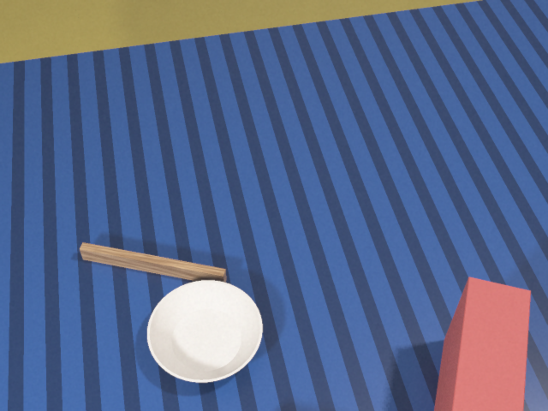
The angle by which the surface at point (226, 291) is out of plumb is 40°.
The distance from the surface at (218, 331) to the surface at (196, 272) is 74 mm.
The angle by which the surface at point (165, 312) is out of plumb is 42°.
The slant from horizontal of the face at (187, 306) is 45°.
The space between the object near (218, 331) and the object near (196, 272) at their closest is 11 mm.
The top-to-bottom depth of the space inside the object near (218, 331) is 22 mm.
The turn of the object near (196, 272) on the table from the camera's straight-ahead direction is 78°.
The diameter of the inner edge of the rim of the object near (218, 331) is 116 mm.
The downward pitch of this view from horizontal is 51°.
